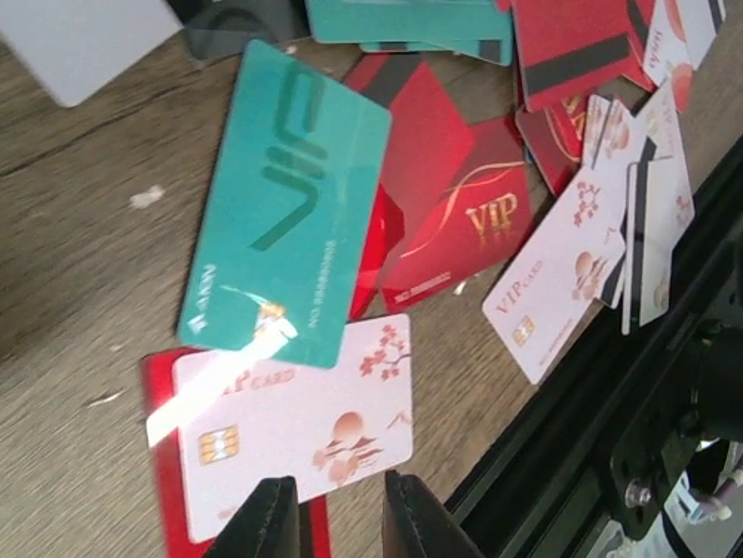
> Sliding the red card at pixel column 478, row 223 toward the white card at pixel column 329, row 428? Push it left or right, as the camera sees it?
left
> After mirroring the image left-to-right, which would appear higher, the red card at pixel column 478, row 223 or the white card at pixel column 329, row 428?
the red card
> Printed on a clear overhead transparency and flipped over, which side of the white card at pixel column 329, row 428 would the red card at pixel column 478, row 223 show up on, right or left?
left
